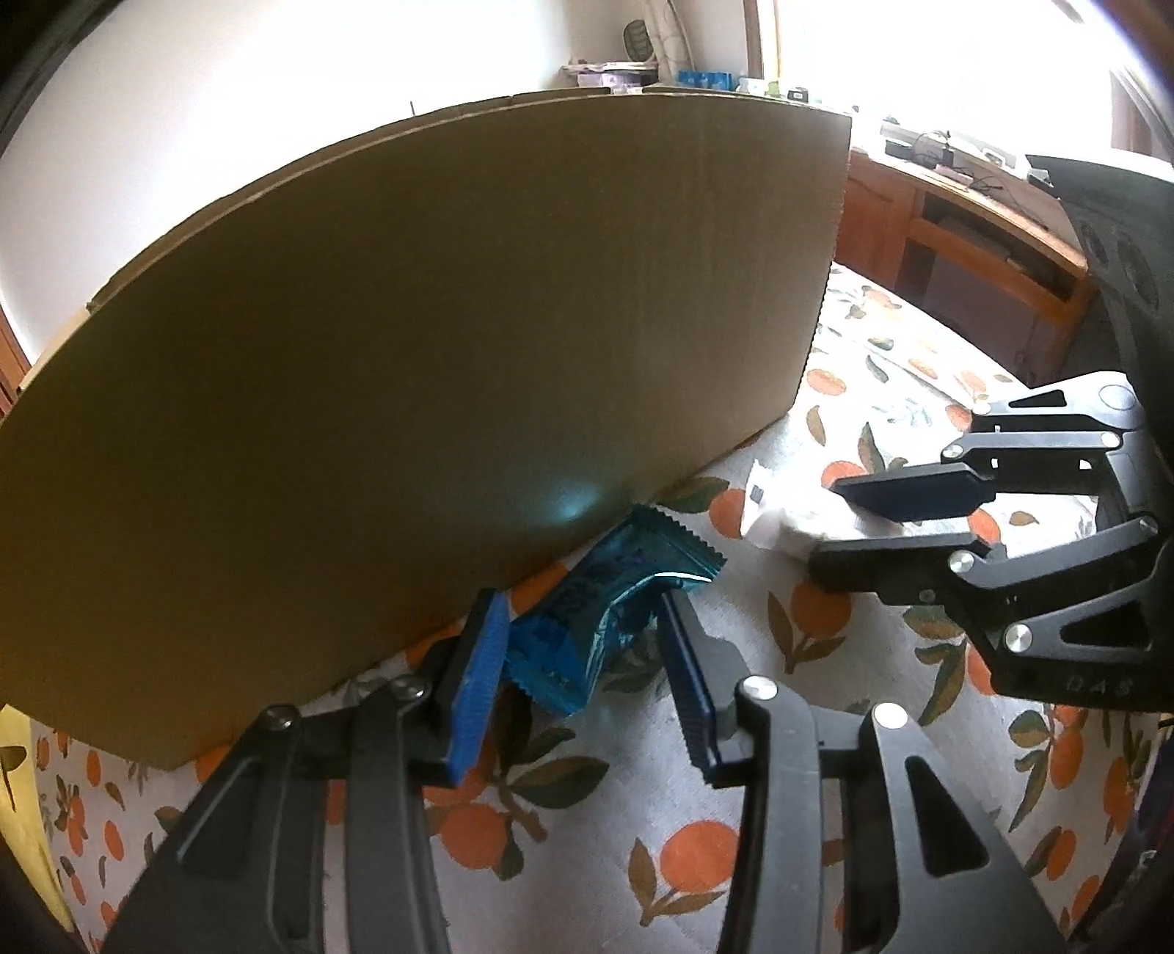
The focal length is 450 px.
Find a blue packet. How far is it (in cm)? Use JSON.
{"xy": [588, 624], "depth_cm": 10.7}
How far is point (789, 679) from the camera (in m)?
0.109
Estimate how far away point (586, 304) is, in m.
0.078
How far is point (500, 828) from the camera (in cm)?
9.1
